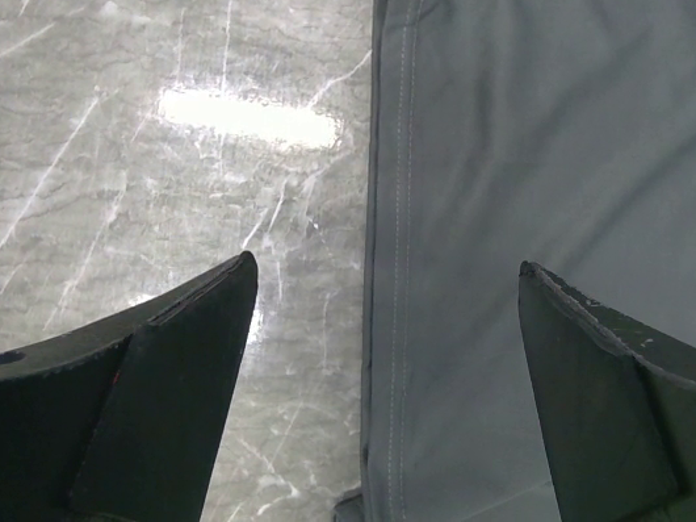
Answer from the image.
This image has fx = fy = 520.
To center the gripper on the grey cloth at 625,140, go left or right?
Answer:
Right
In the approach direction, what's the distance between the fingertips and the grey cloth at 625,140 in metres?
Answer:
0.147 metres
